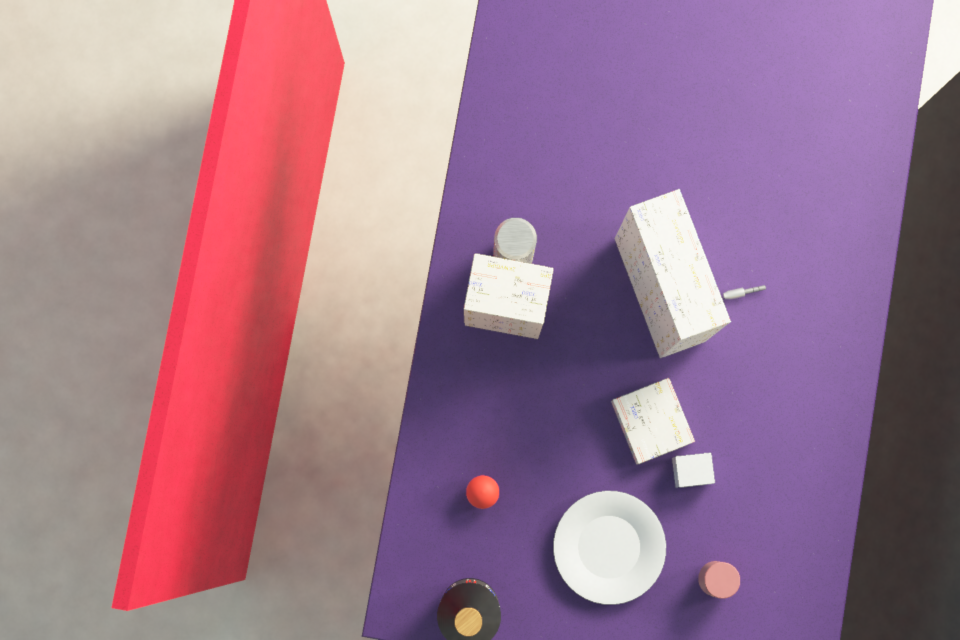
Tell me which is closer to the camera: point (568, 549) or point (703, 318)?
point (703, 318)

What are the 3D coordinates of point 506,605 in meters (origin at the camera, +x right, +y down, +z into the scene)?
(0.034, 0.370, 2.093)

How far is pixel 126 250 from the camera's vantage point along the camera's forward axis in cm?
306.0

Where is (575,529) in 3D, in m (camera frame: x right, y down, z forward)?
(0.124, 0.272, 2.096)

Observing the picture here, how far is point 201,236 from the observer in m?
2.04

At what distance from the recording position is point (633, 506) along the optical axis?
6.872ft

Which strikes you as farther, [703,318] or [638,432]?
[638,432]

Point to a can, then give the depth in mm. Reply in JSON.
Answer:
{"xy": [515, 241], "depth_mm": 2015}

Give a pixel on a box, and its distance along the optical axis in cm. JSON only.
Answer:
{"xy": [507, 296], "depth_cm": 197.6}

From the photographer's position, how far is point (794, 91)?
217.7cm

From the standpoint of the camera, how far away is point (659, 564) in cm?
208.3

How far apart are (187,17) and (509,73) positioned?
1.14 metres

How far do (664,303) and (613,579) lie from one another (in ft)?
1.28

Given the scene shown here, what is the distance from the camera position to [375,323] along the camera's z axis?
9.985 ft

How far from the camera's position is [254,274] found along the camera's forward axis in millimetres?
2485

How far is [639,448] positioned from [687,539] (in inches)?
5.36

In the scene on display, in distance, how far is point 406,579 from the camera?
2097mm

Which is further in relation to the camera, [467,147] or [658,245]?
[467,147]

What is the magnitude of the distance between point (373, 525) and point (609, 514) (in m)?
0.98
